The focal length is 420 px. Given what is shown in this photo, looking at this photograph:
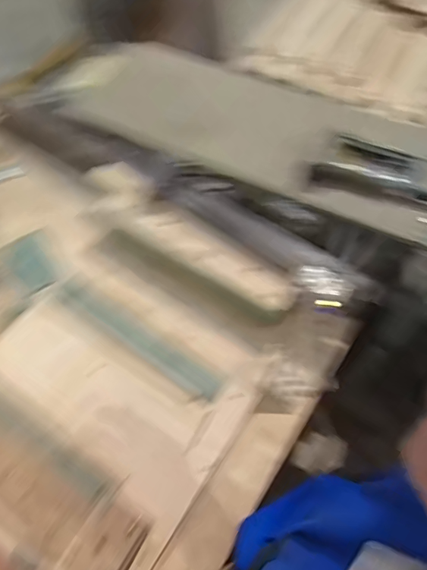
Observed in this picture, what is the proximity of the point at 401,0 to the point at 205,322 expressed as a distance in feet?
3.261

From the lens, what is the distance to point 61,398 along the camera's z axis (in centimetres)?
69.9

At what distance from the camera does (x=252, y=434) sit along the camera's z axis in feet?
2.275

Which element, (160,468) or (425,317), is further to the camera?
(425,317)

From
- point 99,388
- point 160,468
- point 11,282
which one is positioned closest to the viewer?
point 160,468

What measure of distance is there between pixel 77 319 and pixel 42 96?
57.4 centimetres

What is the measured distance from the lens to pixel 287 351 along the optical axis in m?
0.760

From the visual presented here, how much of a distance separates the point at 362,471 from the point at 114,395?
102.8 centimetres

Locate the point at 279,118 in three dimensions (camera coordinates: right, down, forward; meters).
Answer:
(0.127, -0.319, 0.798)

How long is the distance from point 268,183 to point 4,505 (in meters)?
0.666

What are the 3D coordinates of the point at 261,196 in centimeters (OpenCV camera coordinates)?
(8.8, -16.3, 76.8)

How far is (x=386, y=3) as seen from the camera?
3.660 feet

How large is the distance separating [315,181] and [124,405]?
507mm

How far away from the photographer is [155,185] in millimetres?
800

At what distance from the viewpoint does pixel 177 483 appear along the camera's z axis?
2.104 feet

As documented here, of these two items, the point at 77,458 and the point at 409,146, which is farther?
the point at 409,146

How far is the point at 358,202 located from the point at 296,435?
0.414m

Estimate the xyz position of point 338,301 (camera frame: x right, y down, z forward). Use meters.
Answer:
(0.200, 0.026, 0.674)

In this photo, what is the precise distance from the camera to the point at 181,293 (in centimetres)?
78.8

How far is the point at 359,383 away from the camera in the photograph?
4.895ft

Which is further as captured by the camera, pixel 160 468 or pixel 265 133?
pixel 265 133

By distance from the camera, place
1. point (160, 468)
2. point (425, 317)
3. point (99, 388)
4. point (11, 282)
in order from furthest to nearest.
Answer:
point (425, 317)
point (11, 282)
point (99, 388)
point (160, 468)

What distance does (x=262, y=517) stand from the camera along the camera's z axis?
619 millimetres
